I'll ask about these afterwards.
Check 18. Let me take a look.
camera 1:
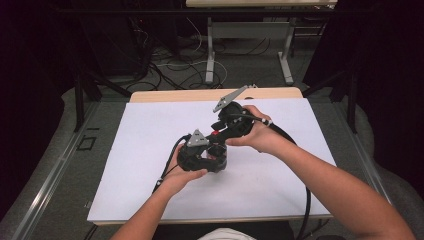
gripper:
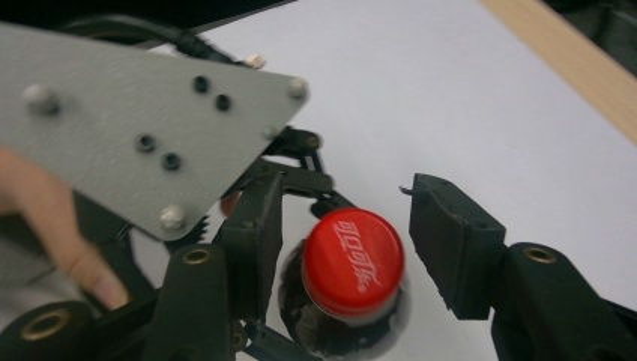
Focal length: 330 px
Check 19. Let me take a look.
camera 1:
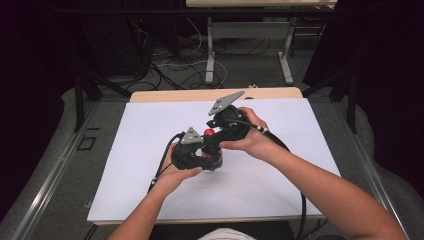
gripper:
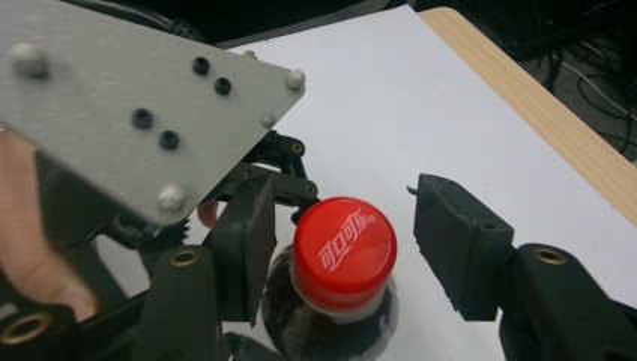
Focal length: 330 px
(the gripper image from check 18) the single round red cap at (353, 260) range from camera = 78 mm
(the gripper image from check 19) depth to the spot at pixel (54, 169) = 84 mm
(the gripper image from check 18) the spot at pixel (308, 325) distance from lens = 118 mm
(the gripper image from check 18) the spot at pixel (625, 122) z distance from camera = 359 mm
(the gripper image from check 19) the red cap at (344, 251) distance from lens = 79 mm
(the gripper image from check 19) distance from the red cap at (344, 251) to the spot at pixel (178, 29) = 72 mm
